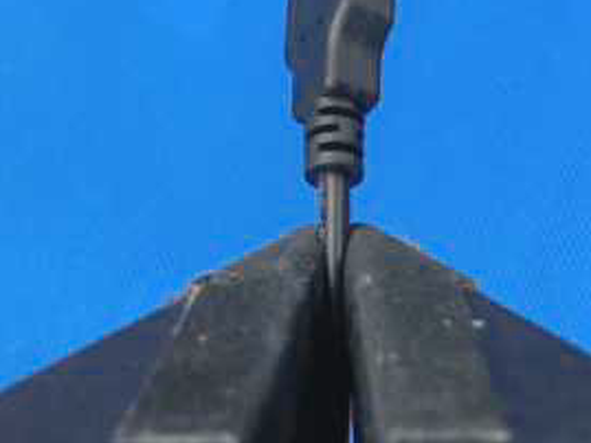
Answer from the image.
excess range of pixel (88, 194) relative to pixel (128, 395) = 18.6 cm
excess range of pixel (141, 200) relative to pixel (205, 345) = 17.2 cm
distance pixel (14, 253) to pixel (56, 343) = 2.0 cm
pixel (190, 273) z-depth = 27.3 cm
